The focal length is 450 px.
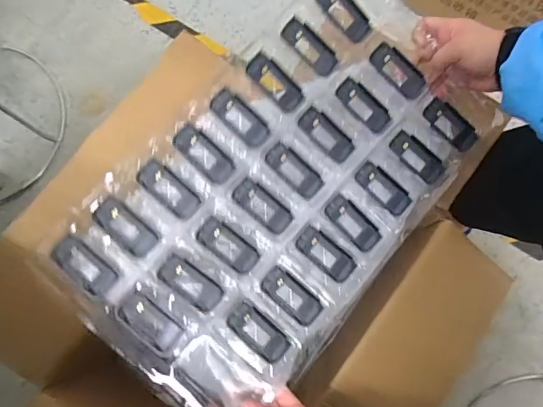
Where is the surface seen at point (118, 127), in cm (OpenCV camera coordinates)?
(-20.3, -10.1, 60.9)

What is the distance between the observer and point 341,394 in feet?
1.95

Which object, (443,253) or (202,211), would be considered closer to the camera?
(202,211)

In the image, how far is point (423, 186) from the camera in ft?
1.77

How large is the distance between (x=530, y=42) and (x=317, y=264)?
0.32 meters

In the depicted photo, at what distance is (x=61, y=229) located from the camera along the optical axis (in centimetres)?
59.6

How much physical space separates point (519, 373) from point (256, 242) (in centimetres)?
65.6

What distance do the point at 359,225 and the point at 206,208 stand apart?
0.596 feet

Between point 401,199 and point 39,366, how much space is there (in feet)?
1.73

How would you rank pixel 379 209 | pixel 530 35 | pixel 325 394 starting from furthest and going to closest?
pixel 325 394, pixel 379 209, pixel 530 35

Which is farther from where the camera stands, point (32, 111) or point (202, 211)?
point (32, 111)

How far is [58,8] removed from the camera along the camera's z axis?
3.438ft

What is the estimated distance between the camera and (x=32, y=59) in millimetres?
1022

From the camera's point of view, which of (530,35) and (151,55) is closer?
(530,35)

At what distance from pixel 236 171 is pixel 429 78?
0.894 ft

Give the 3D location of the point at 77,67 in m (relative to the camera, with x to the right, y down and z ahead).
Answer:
(-0.426, -0.299, 1.015)

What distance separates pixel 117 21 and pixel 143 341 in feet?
2.68

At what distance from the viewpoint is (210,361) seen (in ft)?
1.56

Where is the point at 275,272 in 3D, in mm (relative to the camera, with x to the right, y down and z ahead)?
(5, 80, 509)

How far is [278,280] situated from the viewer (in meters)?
0.51

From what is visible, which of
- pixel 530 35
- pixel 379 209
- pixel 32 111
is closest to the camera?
pixel 530 35

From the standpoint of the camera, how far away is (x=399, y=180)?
1.776 ft

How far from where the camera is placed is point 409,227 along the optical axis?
531mm
